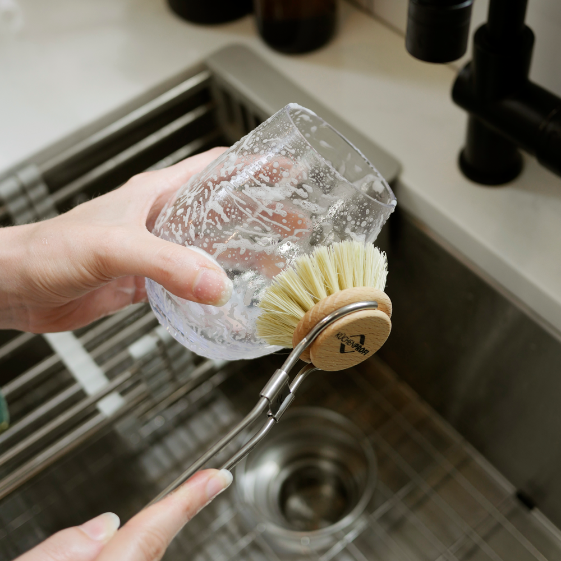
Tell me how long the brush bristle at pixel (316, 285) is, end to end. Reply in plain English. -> Somewhere around 6.0cm.
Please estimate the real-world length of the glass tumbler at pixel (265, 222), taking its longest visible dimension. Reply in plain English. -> Roughly 11.4cm at its longest.
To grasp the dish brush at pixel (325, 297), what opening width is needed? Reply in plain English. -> Something like 5.9cm.
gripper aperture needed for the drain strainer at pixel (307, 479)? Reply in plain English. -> I'd put it at 10.6cm.
